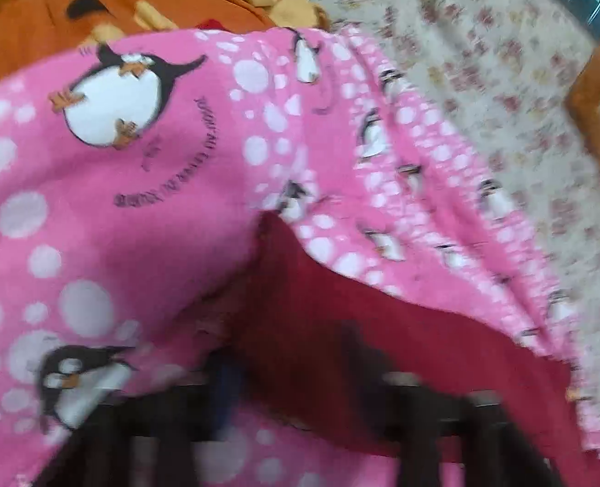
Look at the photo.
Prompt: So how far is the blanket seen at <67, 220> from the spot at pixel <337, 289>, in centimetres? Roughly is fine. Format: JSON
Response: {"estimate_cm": 12}

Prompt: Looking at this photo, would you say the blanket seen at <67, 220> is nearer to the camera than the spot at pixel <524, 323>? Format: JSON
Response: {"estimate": true}

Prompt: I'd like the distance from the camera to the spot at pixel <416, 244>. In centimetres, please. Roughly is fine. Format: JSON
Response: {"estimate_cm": 24}

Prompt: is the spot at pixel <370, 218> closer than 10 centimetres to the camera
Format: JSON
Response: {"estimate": false}

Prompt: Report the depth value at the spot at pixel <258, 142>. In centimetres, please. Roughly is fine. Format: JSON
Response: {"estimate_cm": 12}

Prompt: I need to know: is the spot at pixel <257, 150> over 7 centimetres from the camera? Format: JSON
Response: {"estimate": true}

